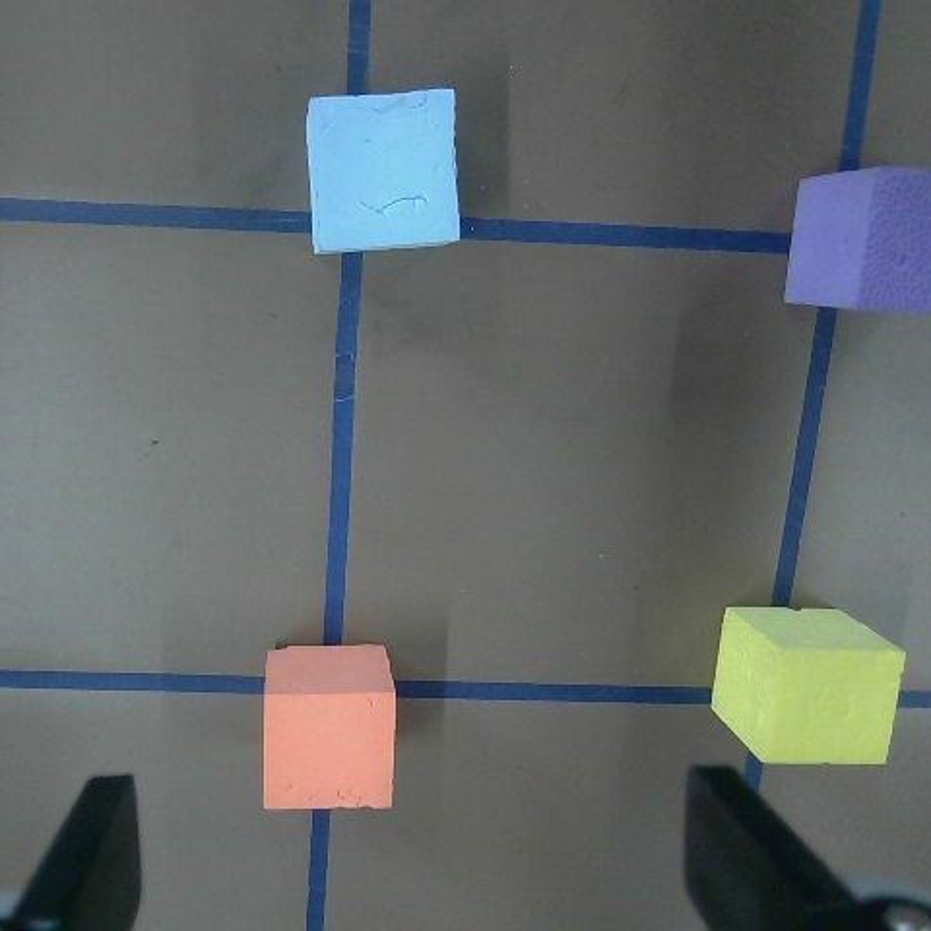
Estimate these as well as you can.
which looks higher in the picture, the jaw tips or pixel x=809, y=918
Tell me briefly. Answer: The jaw tips are higher in the picture.
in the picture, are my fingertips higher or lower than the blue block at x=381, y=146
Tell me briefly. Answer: The fingertips are lower in the picture.
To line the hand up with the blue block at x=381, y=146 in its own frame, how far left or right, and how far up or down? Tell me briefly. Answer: You'd move 4 millimeters to the right and 164 millimeters up.
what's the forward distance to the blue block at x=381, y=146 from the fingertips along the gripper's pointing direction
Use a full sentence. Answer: The approach-axis offset between the TCP and the blue block at x=381, y=146 is 228 millimeters.
